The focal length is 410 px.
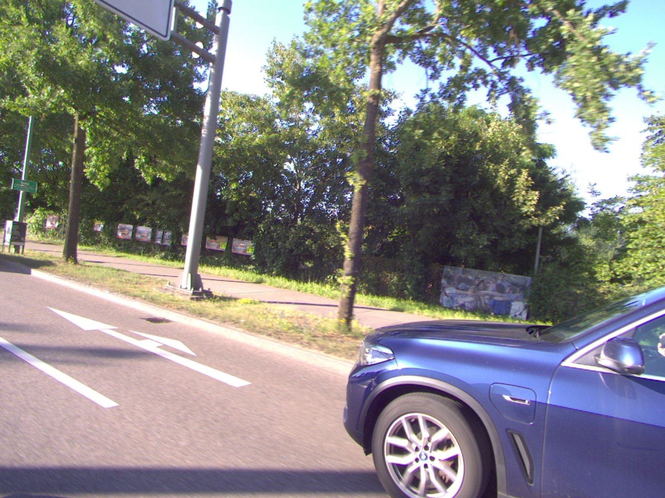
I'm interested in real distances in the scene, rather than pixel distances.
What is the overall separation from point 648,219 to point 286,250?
14414 mm

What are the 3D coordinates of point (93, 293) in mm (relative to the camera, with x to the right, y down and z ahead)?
(-5581, 1006, 9567)

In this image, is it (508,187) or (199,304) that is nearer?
(199,304)

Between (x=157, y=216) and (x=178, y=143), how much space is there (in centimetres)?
711

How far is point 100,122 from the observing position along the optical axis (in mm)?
14024

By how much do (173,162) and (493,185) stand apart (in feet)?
38.5

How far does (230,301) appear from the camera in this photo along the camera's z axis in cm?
1052

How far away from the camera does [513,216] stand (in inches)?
659

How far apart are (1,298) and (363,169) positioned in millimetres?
7287

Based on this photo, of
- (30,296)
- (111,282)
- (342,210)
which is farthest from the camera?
(342,210)

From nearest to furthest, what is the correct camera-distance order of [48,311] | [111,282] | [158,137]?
[48,311], [111,282], [158,137]

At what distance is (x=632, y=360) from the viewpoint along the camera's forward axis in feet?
6.90

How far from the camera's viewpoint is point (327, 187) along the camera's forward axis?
17.6m

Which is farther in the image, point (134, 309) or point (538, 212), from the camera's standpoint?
point (538, 212)

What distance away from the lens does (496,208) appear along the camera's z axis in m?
17.7

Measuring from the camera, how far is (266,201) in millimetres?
24095

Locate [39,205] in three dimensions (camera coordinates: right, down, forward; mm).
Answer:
(-22596, -3251, 31794)

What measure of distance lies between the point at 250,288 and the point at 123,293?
4805 mm

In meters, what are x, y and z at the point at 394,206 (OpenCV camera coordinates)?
(2.58, -1.70, 17.17)

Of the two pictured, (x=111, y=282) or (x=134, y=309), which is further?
(x=111, y=282)

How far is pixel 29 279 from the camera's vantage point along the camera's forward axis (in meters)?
10.7

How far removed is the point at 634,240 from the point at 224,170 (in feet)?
55.4

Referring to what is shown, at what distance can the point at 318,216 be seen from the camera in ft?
57.9
